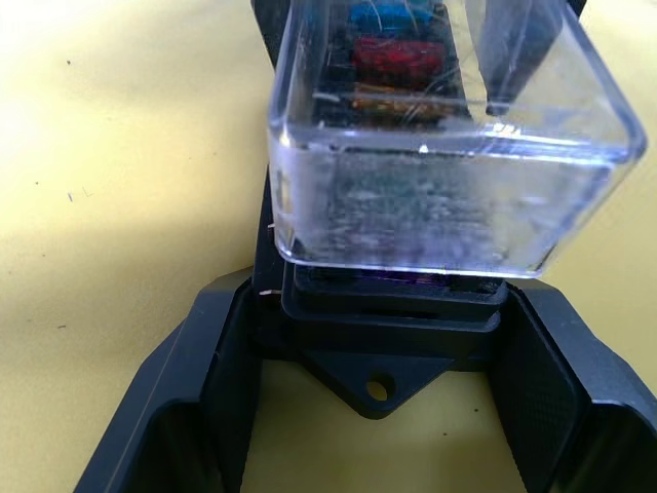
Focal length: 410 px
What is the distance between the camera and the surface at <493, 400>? ~8.3 cm
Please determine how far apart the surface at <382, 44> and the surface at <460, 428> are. ~7.9 cm
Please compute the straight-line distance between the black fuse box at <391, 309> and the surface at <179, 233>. ~6.2 cm
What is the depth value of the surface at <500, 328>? ~7.9 cm
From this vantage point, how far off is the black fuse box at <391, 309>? ~7.2 cm
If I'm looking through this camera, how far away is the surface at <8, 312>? ~9.3 cm
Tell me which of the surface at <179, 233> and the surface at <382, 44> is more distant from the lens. the surface at <179, 233>
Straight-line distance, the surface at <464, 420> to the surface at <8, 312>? ~10.6 cm
